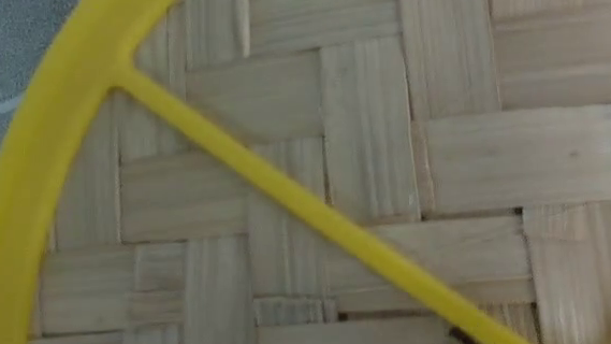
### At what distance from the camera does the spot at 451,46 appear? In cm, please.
It's 15.9 centimetres away.

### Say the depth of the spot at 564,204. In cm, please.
About 15.1 centimetres from the camera.

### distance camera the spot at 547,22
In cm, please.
About 15.8 centimetres.

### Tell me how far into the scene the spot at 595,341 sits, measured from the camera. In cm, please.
14.8 centimetres or so.

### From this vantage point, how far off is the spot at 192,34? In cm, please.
Roughly 17.1 centimetres from the viewpoint.

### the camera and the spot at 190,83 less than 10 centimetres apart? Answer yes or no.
No.

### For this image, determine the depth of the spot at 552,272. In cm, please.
Somewhere near 15.0 centimetres.

